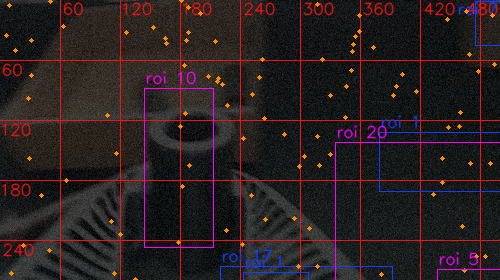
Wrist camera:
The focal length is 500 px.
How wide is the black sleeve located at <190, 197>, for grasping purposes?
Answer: 0.019 m.
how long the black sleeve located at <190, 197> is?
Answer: 0.042 m.
